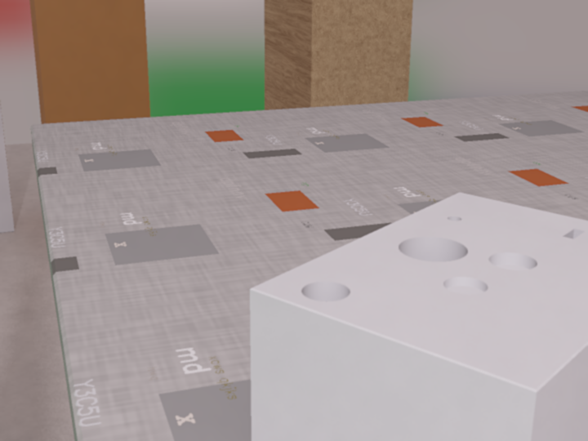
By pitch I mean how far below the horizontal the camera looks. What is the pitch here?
19°
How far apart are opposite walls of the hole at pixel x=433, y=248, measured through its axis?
28 mm
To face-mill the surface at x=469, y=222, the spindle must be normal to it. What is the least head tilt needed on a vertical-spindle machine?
0°
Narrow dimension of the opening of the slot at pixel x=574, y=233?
5 mm
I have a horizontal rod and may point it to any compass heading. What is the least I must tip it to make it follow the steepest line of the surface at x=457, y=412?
90°
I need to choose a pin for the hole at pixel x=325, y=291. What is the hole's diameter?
17 mm
